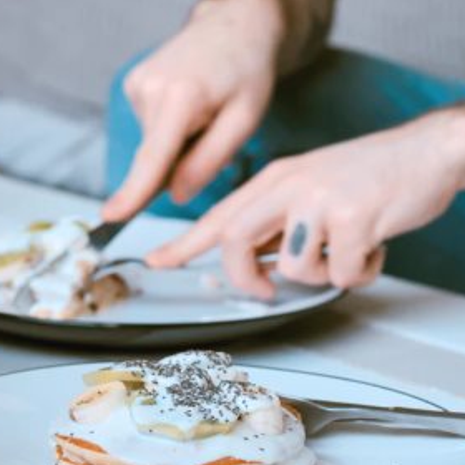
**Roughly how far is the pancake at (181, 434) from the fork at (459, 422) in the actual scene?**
14.8 cm

